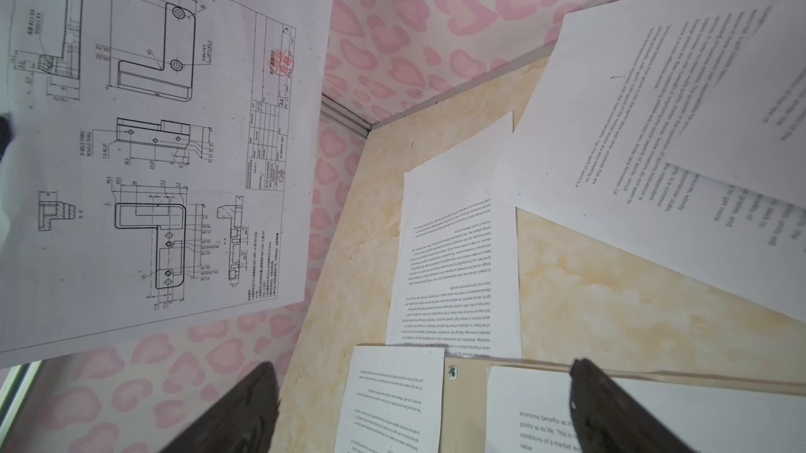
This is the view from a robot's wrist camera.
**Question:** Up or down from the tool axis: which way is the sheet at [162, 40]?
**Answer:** up

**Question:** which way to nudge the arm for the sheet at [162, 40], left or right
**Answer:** left

